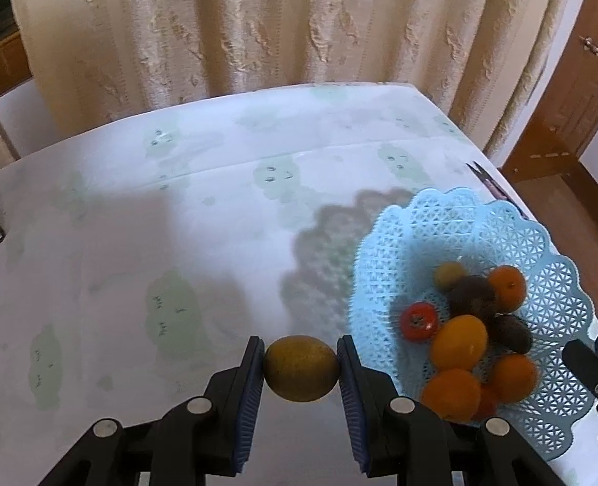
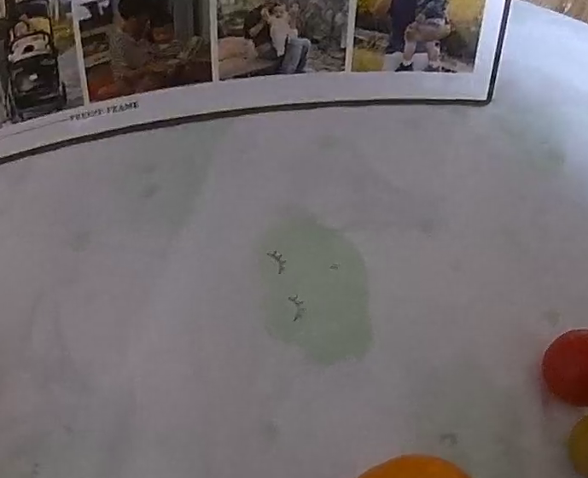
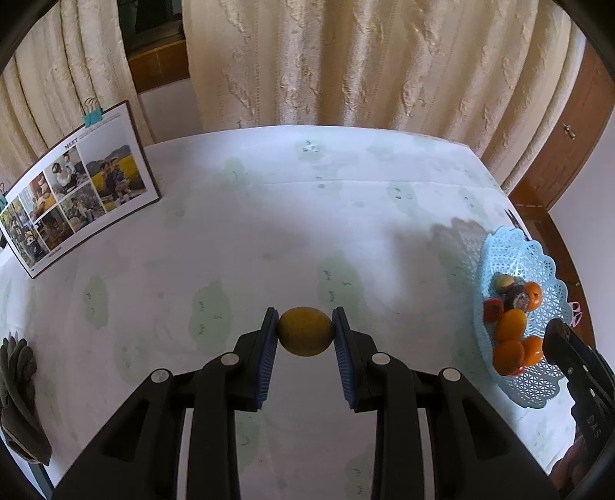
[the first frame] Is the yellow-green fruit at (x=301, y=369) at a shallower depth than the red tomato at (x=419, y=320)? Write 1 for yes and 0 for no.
1

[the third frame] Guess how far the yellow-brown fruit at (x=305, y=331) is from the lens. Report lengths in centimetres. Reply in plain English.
I'd say 10.9cm.

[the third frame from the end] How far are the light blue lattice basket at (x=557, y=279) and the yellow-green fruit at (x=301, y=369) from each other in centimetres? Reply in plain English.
It's about 24.4cm.

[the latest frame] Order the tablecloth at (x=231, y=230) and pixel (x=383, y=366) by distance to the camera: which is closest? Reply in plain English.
I'd say pixel (x=383, y=366).

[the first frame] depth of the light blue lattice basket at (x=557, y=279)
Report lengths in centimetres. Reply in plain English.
That's 20.6cm.

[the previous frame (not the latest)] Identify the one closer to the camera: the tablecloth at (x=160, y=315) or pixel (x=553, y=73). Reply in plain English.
Pretty sure it's the tablecloth at (x=160, y=315).

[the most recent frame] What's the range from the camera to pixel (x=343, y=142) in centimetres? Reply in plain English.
Maybe 33.6cm.

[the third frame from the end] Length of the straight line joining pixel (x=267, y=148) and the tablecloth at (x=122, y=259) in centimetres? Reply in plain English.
It's about 18.2cm.

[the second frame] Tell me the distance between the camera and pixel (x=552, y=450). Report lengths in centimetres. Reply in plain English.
The camera is 15.9cm from pixel (x=552, y=450).

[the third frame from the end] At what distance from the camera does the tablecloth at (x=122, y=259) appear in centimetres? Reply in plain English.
About 24.1cm.

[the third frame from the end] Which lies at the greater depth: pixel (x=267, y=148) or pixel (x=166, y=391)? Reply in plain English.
Pixel (x=267, y=148), by depth.

